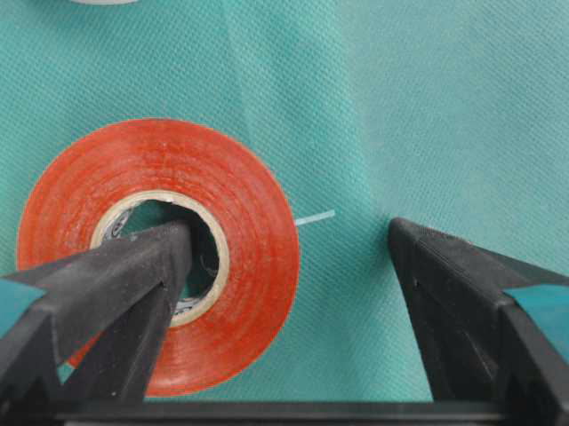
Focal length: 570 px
What's the distance from my viewpoint to the surface at (508, 59)?
A) 28.7 cm B) 17.1 cm
B)
Tell me the distance from the viewpoint to the surface at (235, 303).
A) 7.4 cm B) 15.1 cm
B)
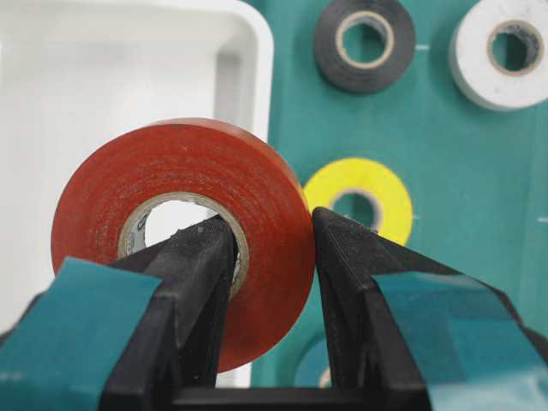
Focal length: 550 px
What's the distance from my viewpoint to the surface at (360, 104)?
A) 37.9 cm B) 21.6 cm
A)
Tell me the distance from the viewpoint to the surface at (14, 233).
A) 96.2 cm B) 38.9 cm C) 61.2 cm D) 151.2 cm
B)
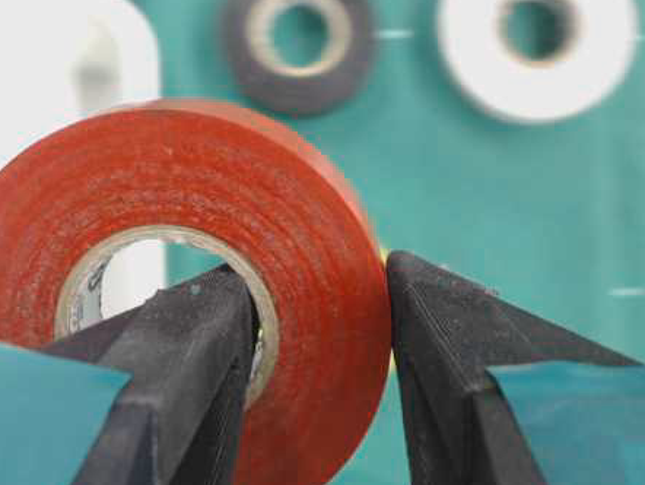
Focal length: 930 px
What's the distance from my viewpoint to the surface at (504, 27)?
A) 40.0 cm B) 73.7 cm C) 135.7 cm D) 21.7 cm
A)
Tell me the distance from the viewpoint to the surface at (432, 170).
A) 81.9 cm B) 57.6 cm C) 40.5 cm
C)
